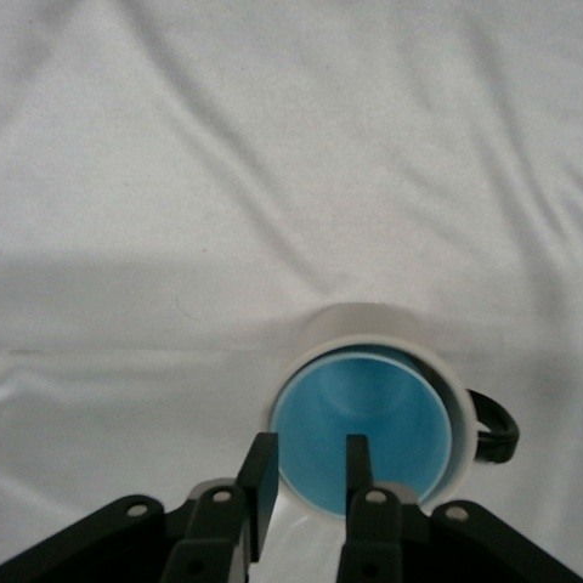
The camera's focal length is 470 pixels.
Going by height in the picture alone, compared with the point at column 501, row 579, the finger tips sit higher.
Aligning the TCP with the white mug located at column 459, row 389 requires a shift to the right.
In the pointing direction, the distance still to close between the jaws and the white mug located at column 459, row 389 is 0.059 meters.
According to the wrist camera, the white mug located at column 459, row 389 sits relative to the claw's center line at 0.014 meters up.
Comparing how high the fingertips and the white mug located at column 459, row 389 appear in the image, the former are lower.
